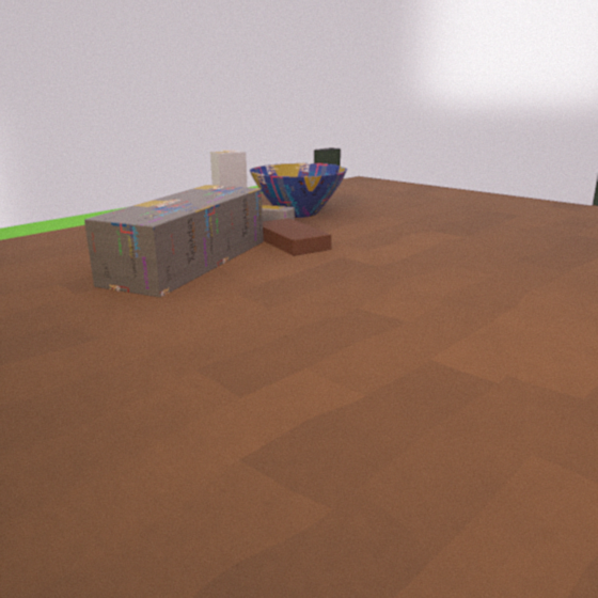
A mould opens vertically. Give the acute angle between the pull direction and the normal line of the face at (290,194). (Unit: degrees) 56
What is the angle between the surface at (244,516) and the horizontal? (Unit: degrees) 0
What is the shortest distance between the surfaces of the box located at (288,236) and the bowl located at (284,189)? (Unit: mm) 65
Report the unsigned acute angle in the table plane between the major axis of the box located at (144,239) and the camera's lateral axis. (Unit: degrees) 67
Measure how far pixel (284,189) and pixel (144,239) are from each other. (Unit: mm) 356
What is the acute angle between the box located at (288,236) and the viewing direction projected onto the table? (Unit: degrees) 30
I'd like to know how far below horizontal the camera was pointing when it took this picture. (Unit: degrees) 21
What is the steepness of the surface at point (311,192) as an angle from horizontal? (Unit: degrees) 57
